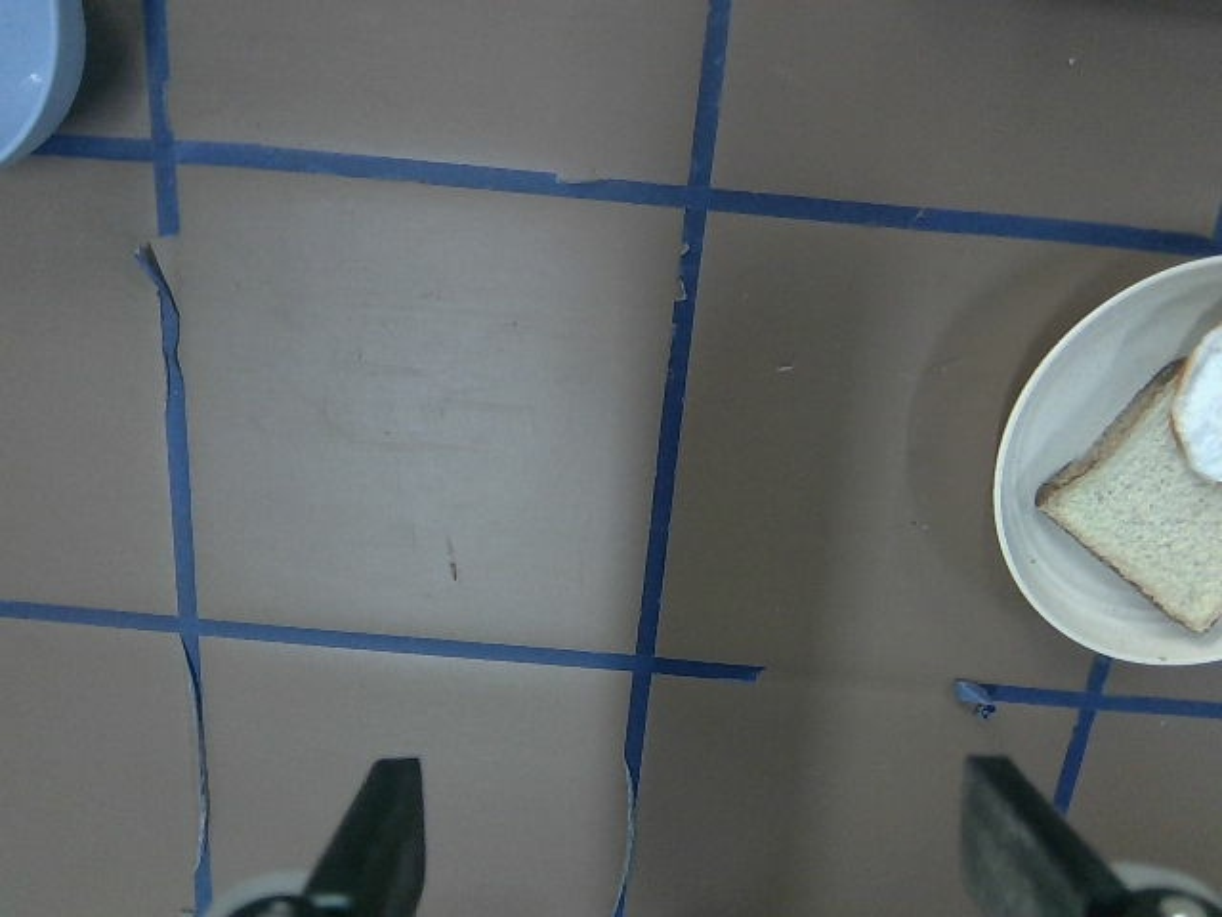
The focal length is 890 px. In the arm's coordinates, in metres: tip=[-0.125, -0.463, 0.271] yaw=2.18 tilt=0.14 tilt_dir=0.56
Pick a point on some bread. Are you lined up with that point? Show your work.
Bread: at (1131, 497)
Spot straight below the gripper: (648, 433)
Offset right in the image ≈ 0.228 m
Offset up in the image ≈ -0.032 m
Image right, in the arm's axes = (cos(yaw), sin(yaw)) = (cos(2.18), sin(2.18)) = (-0.572, 0.820)
Image up, in the arm's axes = (-sin(yaw), cos(yaw)) = (-0.820, -0.572)
Move = offset right × image right + offset up × image up = 0.228 × (-0.572, 0.820) + (-0.032) × (-0.820, -0.572) = (-0.104, 0.205) m
Goal = tip + move = (-0.125, -0.463) + (-0.104, 0.205) = (-0.229, -0.258) m
Distance to move = √((-0.104)² + 0.205²) = 0.230 m
Lined up (within 0.02 m)? 0.230 ≥ 0.02, so no
